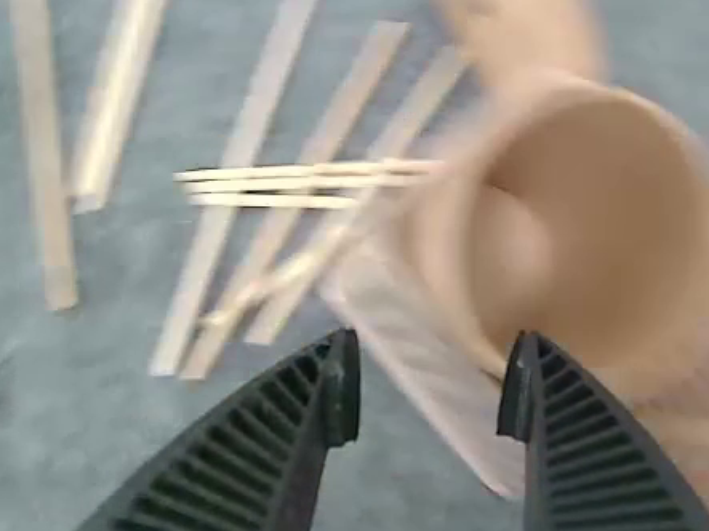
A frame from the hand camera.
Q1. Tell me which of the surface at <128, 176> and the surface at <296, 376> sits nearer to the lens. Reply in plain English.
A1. When the surface at <128, 176> and the surface at <296, 376> are compared by distance to the camera, the closer is the surface at <296, 376>.

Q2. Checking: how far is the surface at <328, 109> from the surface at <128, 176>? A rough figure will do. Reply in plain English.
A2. Straight-line distance, the surface at <328, 109> to the surface at <128, 176>: 4 inches.

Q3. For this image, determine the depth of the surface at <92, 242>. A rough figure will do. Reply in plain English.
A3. From where the picture was taken, the surface at <92, 242> is about 13 inches away.

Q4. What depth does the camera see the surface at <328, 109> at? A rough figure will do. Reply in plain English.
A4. Measured from the camera, the surface at <328, 109> is 14 inches away.

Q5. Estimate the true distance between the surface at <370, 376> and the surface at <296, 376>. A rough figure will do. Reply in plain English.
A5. The 3D distance between the surface at <370, 376> and the surface at <296, 376> comes to 8 inches.

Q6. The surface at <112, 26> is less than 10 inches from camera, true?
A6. no

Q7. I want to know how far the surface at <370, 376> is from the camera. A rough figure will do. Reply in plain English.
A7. Measured from the camera, the surface at <370, 376> is 13 inches away.

